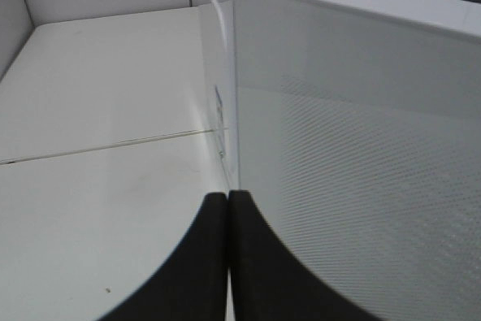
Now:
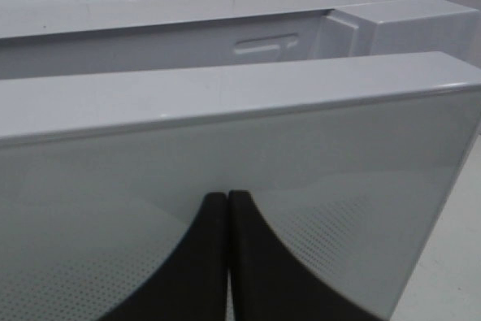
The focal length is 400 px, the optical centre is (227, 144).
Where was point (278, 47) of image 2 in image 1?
out of view
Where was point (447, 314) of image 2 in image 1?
out of view
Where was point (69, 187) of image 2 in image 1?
out of view
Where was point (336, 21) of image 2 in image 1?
out of view
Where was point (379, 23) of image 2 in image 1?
out of view
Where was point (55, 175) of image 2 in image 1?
out of view
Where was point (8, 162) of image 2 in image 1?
out of view
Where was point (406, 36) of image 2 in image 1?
out of view
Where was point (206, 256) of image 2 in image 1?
on the gripper
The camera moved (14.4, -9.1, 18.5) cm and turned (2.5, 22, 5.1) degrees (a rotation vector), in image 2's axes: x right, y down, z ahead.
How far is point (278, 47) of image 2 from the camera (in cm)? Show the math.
In image 1: out of view, so can't triangulate
Depth by eye ≈ 20.4 cm
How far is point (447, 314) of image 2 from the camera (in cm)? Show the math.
In image 1: out of view, so can't triangulate
Depth by eye ≈ 33.1 cm
